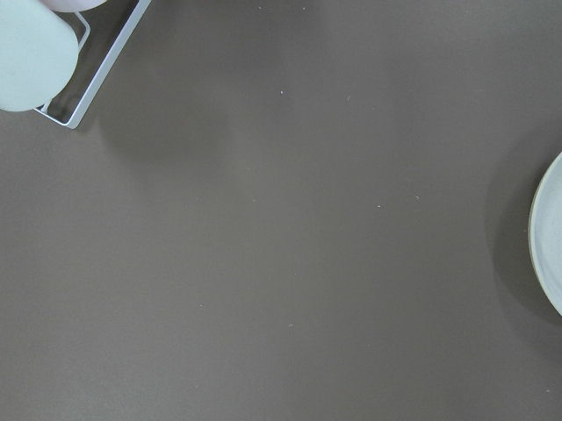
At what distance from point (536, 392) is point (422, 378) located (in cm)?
10.5

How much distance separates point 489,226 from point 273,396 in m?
0.246

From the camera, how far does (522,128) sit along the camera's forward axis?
36.6cm

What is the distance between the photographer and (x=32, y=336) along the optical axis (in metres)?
0.359

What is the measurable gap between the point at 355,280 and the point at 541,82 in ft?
0.803

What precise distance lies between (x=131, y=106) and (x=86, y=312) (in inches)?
7.32

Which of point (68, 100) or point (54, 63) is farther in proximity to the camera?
point (68, 100)

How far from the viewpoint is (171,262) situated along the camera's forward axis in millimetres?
361

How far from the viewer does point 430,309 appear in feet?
1.200

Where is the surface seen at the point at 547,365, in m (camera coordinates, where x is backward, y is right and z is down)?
(-0.368, 0.241, 0.138)

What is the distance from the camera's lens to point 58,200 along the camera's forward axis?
35.8cm

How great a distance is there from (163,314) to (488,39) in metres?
0.380

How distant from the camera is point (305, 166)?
36.2cm

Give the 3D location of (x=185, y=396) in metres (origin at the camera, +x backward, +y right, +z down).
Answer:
(-0.362, -0.085, 0.164)

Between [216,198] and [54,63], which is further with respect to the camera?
[216,198]

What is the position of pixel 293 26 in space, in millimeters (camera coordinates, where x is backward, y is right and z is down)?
(-361, 11, -165)

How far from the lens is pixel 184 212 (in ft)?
1.183

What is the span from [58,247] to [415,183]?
0.321m

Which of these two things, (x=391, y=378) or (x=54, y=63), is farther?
(x=391, y=378)

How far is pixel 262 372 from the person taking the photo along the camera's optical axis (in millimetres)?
363

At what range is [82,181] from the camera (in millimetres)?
359
